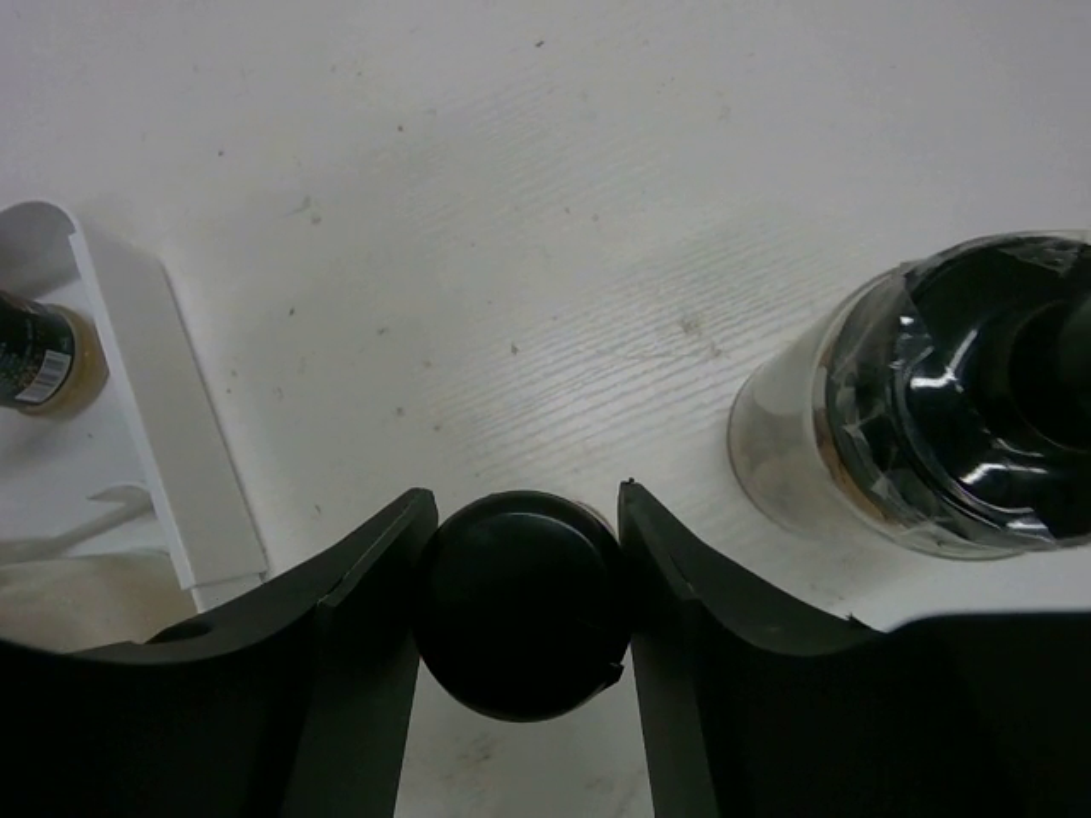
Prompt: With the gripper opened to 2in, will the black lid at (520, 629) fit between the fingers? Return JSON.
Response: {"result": true}

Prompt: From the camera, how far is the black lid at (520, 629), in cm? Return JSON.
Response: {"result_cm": 11.5}

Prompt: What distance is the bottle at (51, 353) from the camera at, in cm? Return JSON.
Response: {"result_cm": 21.9}

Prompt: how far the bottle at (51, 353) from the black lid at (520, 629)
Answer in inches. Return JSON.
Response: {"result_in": 7.8}

